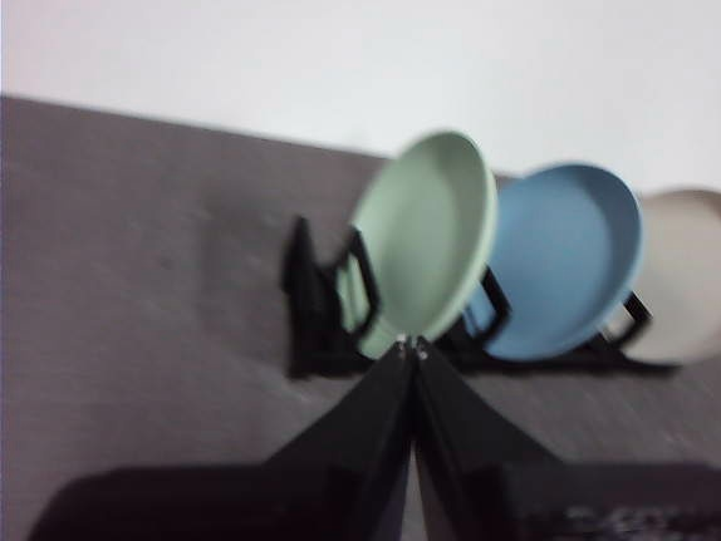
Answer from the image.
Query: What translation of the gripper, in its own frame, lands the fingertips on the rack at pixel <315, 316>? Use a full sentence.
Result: It's 7 centimetres left, 13 centimetres down and 25 centimetres forward in the gripper's frame.
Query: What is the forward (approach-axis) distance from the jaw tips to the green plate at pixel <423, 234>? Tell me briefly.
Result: 36 centimetres more.
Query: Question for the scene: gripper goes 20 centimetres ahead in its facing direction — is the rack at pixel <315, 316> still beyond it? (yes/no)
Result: yes
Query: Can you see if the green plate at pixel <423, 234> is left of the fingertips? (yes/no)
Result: no
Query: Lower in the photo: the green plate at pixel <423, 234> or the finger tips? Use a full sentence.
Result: The finger tips are lower in the photo.
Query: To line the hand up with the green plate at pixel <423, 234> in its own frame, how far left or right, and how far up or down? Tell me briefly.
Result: It's 1 centimetre right and 10 centimetres down.
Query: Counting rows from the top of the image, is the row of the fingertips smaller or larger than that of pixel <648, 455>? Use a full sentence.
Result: The row number is smaller for the fingertips.
